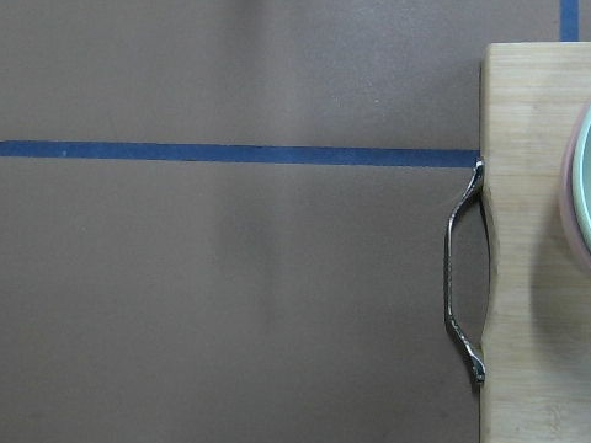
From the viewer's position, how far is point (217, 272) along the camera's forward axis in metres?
0.325

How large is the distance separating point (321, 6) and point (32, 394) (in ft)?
0.925

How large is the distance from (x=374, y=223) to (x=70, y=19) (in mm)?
229

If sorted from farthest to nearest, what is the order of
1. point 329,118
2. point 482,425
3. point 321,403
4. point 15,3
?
point 15,3, point 329,118, point 321,403, point 482,425

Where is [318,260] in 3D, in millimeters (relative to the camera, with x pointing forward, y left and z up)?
(319, -13, -22)

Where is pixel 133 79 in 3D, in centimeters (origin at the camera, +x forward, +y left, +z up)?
(35.2, 9.8, 8.6)

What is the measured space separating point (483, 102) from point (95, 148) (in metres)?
0.227

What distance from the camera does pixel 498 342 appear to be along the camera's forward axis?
11.15 inches

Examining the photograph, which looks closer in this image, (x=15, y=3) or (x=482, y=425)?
(x=482, y=425)

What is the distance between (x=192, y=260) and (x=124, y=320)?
5.2cm

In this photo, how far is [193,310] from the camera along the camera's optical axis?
0.323 metres

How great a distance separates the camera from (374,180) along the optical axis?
0.322 m

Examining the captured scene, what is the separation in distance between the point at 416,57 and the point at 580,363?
18.9 cm

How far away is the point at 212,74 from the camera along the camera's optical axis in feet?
1.135

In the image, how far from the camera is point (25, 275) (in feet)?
1.117

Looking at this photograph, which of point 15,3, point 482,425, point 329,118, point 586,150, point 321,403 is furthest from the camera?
point 15,3

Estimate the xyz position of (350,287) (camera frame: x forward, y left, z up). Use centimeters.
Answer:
(31.4, -3.0, -3.7)

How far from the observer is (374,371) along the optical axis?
0.998 ft

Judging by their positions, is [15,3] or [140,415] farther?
[15,3]

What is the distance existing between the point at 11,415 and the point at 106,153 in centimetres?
16.1

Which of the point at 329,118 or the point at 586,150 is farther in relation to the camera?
the point at 329,118

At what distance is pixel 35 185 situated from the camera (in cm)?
34.9

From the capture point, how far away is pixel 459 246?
0.308 metres
